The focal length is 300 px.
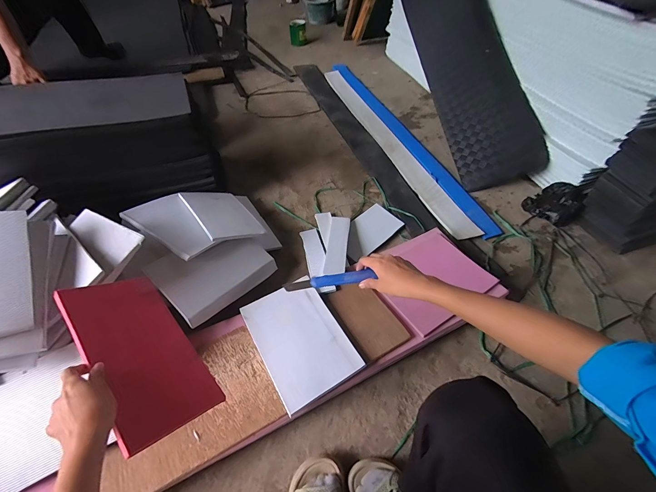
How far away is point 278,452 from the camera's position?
0.616 m

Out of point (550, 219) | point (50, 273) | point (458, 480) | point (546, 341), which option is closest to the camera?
point (458, 480)

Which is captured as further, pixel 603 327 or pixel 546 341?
pixel 603 327

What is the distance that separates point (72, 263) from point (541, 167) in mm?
1451

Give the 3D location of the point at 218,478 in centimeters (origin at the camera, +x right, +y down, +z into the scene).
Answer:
(-21.3, 45.1, 59.0)

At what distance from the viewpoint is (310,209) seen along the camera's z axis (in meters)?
1.047

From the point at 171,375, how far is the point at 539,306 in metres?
0.875

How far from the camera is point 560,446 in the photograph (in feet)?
2.058

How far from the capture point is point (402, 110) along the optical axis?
1.503 m

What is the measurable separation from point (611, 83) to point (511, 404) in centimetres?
107.7

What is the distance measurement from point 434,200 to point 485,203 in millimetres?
200

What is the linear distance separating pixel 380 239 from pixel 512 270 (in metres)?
0.395

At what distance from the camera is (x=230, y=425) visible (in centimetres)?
58.3

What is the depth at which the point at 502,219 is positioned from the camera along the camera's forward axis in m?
1.032

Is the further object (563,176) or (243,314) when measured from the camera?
(563,176)

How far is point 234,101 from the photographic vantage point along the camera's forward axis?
5.033 ft

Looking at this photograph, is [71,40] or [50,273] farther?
[71,40]

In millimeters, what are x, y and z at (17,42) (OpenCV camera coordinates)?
(-1031, -676, 1011)

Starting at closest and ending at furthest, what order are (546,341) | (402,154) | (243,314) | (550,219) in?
(546,341)
(243,314)
(550,219)
(402,154)

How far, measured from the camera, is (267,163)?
4.210ft

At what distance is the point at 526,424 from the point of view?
0.308m

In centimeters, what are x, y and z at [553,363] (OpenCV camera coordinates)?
(25.1, 13.1, 33.9)

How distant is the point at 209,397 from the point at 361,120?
1268 mm
